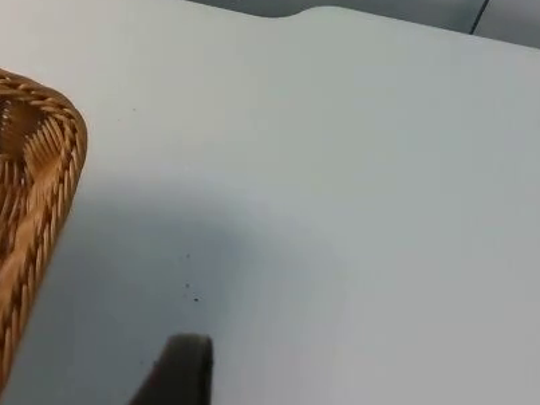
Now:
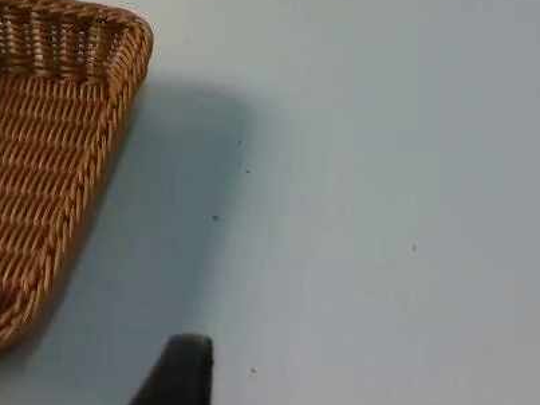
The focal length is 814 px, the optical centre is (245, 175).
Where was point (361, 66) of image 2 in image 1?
[330, 153]
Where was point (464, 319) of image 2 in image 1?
out of view
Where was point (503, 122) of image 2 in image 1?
[483, 238]
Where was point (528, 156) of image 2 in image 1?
[508, 286]
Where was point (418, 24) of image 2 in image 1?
[397, 97]
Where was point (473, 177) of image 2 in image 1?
[448, 314]
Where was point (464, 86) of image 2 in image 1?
[443, 186]
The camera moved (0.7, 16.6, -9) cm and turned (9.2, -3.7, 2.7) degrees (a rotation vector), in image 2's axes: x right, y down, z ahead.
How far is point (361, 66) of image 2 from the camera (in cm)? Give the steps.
Same point in image 1: (330, 153)
Lens distortion: small
Corrected for the turn = (330, 153) rotated by (-9.2, 3.7, -2.7) degrees = (387, 279)
Shift in y = 279 − 66 = 213 px
Pixels from centre = 279 − 175 = 104 px
Depth = (focal length × move down − pixels from centre × move ahead) ÷ shift = (814 × 16.6 − 104 × (-9)) ÷ 213 = (13512.4 − (-936)) ÷ 213 = 14448.4 ÷ 213 = 67.8 cm
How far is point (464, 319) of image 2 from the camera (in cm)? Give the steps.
Same point in image 1: out of view, so can't triangulate
Depth ≈ 51.6 cm
